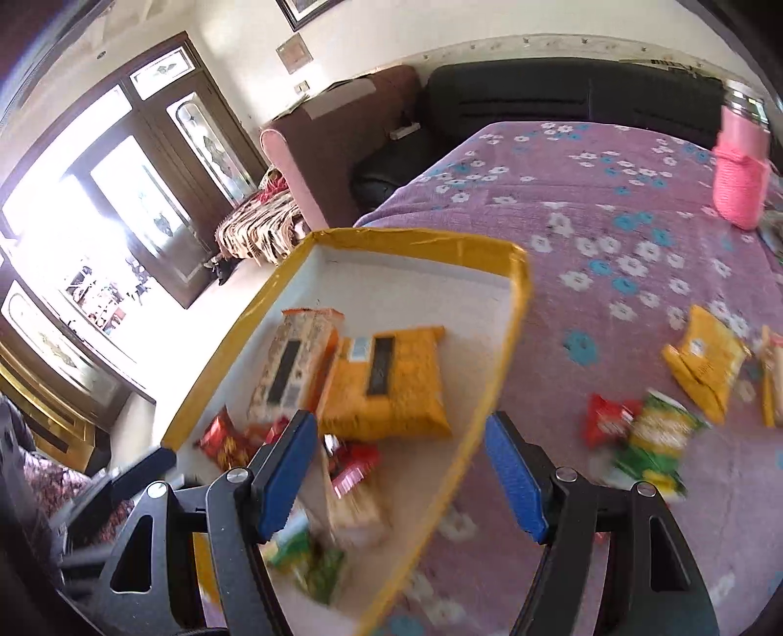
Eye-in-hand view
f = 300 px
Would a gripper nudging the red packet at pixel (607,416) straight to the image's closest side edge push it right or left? Right.
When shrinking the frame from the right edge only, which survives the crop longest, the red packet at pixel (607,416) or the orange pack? The orange pack.
